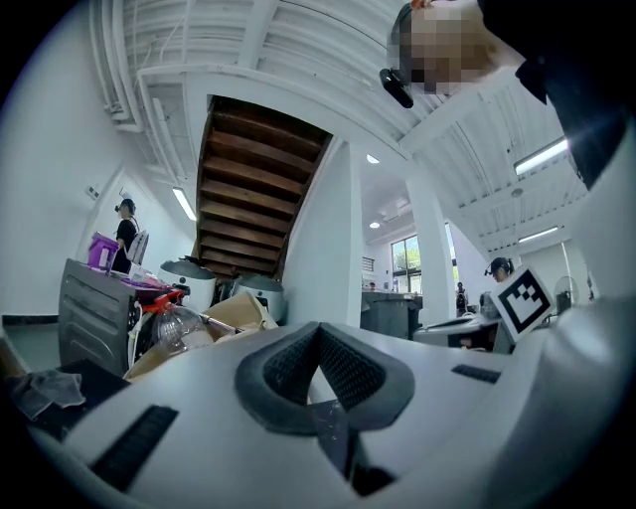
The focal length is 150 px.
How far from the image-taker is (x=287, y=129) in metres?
1.212

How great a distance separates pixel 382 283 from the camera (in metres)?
5.633

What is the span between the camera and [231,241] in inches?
78.78

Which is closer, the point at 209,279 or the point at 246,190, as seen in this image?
the point at 209,279

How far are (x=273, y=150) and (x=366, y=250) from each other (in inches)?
207.56

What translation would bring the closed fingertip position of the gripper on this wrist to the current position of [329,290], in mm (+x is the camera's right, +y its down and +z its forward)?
(71, 210, 882)

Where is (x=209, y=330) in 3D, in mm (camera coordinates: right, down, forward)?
(-539, 392, 599)

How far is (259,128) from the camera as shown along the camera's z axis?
1.144m

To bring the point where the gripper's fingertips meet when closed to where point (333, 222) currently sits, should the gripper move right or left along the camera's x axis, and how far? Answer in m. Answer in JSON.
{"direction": "right", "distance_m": 0.117}

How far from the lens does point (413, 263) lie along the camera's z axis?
15.641 feet

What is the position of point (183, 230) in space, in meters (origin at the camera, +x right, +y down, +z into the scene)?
(-3.080, -0.500, 2.742)

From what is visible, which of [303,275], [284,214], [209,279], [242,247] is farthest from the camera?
[242,247]

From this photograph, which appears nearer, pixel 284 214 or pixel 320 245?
pixel 320 245

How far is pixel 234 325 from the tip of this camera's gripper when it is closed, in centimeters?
87.2

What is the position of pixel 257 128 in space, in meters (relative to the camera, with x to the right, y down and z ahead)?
(-0.574, -1.183, 1.142)

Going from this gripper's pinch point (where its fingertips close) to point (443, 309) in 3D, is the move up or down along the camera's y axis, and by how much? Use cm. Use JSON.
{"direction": "down", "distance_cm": 40.3}

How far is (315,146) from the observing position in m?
1.339

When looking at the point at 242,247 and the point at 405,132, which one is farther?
the point at 242,247

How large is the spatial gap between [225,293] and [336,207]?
1.976 metres

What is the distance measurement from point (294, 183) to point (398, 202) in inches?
132.60

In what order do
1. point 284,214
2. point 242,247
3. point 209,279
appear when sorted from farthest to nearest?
point 242,247, point 284,214, point 209,279

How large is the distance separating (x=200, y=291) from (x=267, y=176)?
132.3 cm

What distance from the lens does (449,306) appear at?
905mm

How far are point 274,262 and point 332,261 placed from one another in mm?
1552

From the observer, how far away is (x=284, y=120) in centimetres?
119.3

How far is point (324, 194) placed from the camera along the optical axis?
60.10 inches

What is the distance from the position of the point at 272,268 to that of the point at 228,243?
80.1 cm
